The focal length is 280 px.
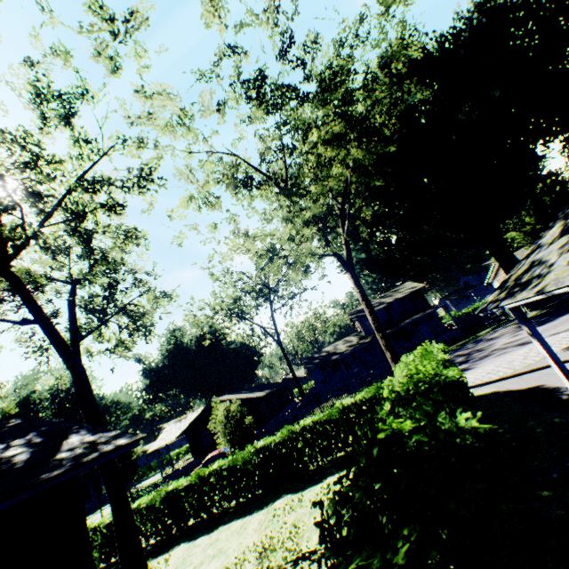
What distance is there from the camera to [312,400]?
46312 mm

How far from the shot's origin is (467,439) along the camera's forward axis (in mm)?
3059

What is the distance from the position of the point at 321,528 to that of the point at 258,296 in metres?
50.2

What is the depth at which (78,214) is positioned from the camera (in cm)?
1328

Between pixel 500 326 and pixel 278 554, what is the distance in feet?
97.0

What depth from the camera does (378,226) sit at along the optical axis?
105 feet

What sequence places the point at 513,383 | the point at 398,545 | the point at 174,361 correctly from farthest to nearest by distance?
1. the point at 174,361
2. the point at 513,383
3. the point at 398,545

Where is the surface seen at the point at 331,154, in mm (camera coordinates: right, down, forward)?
(2951, -8233, 17984)

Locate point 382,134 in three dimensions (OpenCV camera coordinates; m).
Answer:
(8.23, -12.56, 23.84)

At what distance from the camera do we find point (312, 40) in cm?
1245

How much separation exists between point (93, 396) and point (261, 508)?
28.7ft

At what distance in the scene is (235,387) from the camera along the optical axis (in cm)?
5816

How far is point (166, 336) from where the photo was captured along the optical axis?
57719 millimetres

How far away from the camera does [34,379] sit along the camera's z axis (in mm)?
73312

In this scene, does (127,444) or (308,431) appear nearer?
(127,444)

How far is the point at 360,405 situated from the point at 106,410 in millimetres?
88212

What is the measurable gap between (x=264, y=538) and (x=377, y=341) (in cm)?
3488

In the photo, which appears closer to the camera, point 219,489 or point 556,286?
point 556,286

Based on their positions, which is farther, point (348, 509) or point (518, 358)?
point (518, 358)

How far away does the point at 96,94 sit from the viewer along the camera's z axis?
1109 centimetres

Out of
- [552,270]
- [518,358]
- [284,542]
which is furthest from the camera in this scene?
[518,358]

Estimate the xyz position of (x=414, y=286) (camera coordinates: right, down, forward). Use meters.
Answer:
(19.44, 0.33, 42.47)

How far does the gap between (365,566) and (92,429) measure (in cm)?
581
